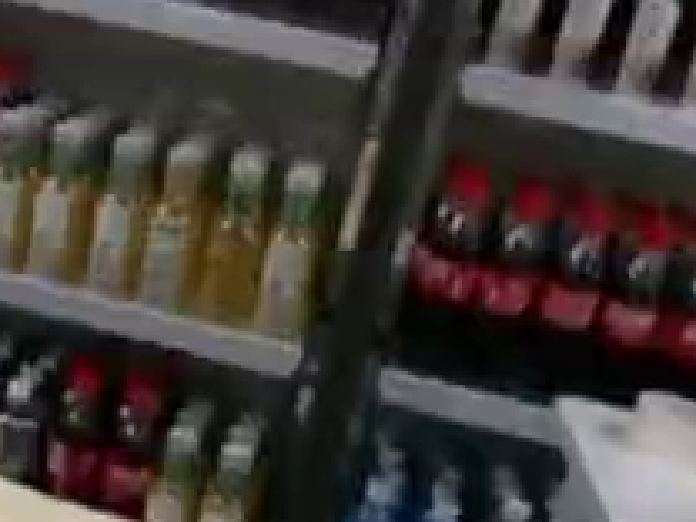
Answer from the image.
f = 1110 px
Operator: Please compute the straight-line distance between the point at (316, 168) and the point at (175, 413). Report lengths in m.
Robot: 0.36
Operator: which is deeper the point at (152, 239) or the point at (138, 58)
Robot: point at (138, 58)
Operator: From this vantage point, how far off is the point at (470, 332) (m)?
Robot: 1.36
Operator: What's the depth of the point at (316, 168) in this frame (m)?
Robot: 1.37
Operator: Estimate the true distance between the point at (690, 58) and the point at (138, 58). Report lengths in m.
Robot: 0.73
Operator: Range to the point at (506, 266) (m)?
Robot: 1.34
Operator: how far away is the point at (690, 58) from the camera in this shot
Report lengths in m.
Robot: 1.35
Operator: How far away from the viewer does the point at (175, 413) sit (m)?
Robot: 1.43
